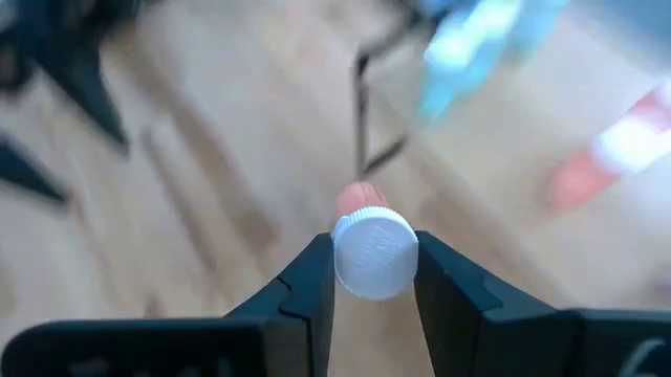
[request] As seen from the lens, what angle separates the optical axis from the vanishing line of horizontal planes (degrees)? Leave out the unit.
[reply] 68
